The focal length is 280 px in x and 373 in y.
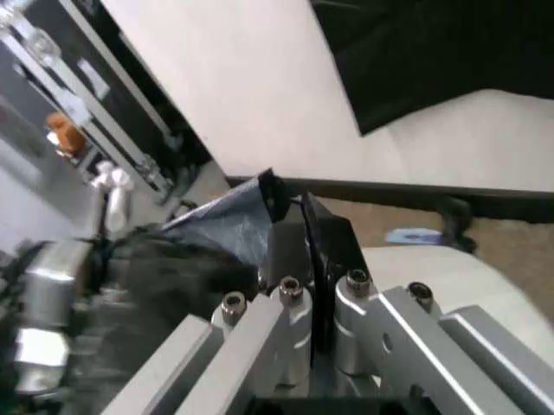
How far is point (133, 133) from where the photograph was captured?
4.119 ft

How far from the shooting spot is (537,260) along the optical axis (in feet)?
1.401

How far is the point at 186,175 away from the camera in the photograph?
4.242 feet

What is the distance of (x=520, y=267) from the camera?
17.13 inches

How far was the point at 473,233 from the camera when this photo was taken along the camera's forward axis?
0.497 meters

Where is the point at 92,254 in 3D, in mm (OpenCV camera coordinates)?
(-157, 29, 241)

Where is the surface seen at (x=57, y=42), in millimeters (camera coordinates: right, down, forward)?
(-814, -474, 1045)

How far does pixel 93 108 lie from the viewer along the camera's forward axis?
1.143 m

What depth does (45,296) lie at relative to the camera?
0.206 meters

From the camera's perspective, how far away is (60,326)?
8.58 inches

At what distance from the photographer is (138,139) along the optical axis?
50.12 inches
